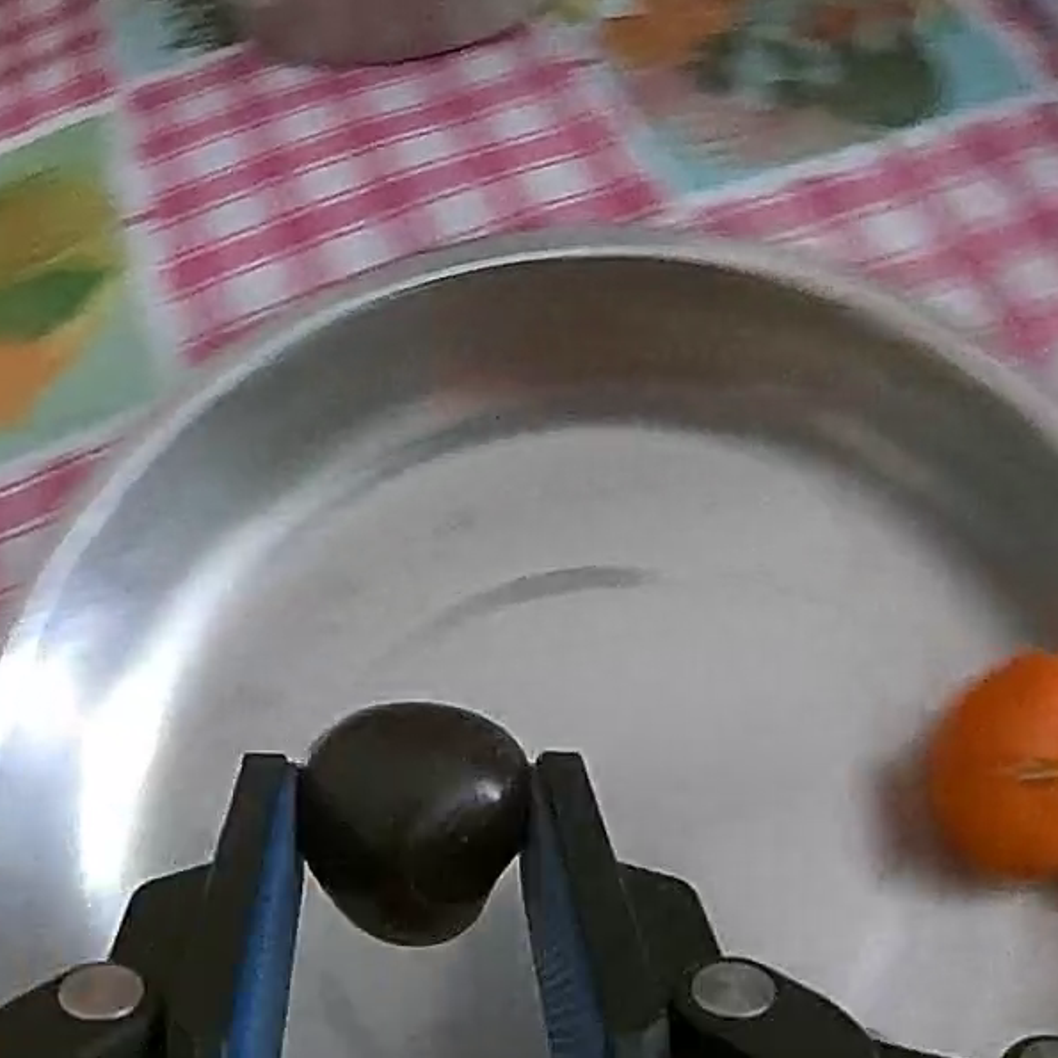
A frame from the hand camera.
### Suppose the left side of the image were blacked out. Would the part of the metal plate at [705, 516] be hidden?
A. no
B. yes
A

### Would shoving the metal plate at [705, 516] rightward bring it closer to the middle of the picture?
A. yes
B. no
B

